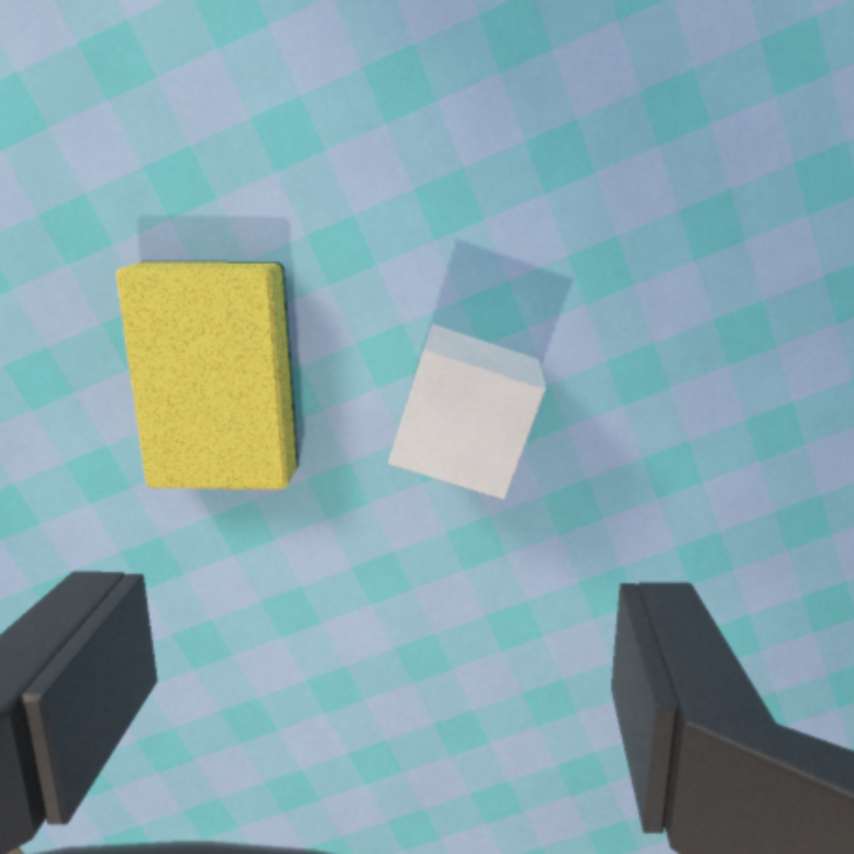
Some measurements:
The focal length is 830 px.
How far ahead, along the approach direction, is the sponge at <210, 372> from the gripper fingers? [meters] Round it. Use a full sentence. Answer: The approach depth from the fingertips to the sponge at <210, 372> is about 0.29 meters.
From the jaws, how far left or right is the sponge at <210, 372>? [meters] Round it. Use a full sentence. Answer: Laterally, the sponge at <210, 372> lies away from the gripper tips by 0.12 meters to the left.
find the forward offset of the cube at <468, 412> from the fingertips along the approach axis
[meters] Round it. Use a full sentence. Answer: For the fingertips to be even with the cube at <468, 412>, the arm must advance 0.27 meters.
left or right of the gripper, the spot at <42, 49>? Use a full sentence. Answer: Compared with the jaws, the spot at <42, 49> is off to the left.
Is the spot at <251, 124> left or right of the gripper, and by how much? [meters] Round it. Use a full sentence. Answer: The side offset from the fingertips to the spot at <251, 124> works out to 0.10 meters to the left.
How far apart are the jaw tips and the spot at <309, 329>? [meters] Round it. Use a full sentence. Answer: The spot at <309, 329> sits 0.33 meters from the gripper's fingertips.
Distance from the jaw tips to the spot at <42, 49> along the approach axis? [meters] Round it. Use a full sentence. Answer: Along where the gripper points, the separation between its tips and the spot at <42, 49> is 0.32 meters.
